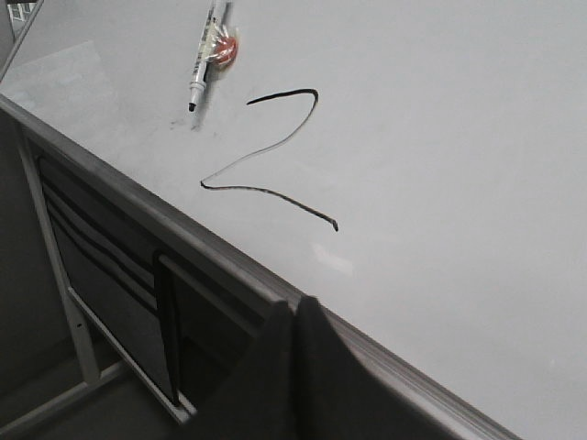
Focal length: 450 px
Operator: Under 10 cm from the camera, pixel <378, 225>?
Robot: No.
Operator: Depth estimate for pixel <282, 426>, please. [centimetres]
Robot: 6.3 cm.
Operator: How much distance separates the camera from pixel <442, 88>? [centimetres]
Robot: 31.2 cm.
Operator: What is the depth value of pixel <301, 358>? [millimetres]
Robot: 91 mm.
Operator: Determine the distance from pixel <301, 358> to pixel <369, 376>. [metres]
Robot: 0.017 m.
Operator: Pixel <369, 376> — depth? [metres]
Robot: 0.079 m.
